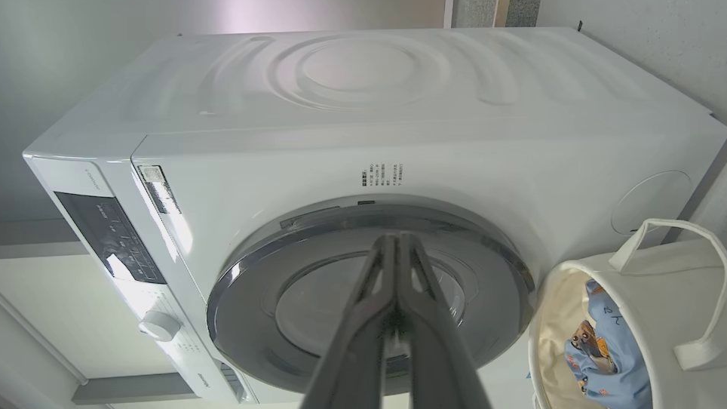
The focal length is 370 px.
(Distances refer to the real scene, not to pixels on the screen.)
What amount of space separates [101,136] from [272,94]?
0.663 feet

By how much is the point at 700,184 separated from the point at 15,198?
196.8cm

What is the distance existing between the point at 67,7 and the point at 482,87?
124.8 cm

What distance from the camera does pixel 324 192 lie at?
43.6 centimetres

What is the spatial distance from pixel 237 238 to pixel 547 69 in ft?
1.697

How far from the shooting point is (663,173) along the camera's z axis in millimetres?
439

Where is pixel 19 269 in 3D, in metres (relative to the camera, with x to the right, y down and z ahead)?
(-1.231, 0.231, 1.399)

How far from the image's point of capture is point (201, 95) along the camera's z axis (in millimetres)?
503

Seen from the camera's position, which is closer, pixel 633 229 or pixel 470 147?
pixel 470 147

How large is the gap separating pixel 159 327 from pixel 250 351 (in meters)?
0.156

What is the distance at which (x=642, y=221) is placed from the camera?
1.616 feet

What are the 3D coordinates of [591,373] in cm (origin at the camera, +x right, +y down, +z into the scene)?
(28.4, 21.2, 44.2)

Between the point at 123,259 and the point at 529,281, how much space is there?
56.2cm

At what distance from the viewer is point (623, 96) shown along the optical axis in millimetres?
470

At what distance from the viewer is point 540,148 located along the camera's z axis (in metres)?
0.407

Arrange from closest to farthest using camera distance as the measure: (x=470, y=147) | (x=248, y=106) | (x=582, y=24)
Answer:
(x=470, y=147), (x=248, y=106), (x=582, y=24)

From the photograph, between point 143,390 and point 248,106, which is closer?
point 248,106

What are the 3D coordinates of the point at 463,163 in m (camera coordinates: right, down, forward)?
(0.114, -0.047, 0.416)

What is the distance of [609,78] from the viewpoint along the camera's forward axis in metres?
0.517

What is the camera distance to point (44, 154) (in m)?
0.448

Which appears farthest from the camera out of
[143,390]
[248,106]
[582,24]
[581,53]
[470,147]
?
[143,390]

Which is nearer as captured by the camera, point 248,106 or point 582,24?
point 248,106

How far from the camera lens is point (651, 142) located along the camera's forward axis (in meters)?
0.408
